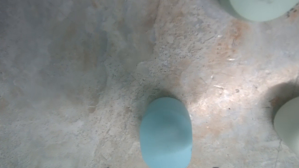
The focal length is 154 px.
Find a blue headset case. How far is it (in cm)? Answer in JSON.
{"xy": [165, 136], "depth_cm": 11.6}
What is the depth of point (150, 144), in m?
0.121
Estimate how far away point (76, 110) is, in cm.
14.7
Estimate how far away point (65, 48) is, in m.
0.124
